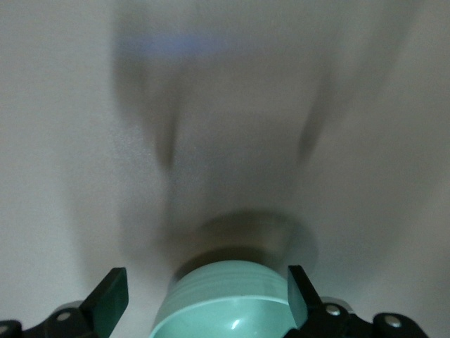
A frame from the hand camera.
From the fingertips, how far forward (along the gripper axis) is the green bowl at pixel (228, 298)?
1.4 centimetres
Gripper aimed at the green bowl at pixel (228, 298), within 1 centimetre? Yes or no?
no
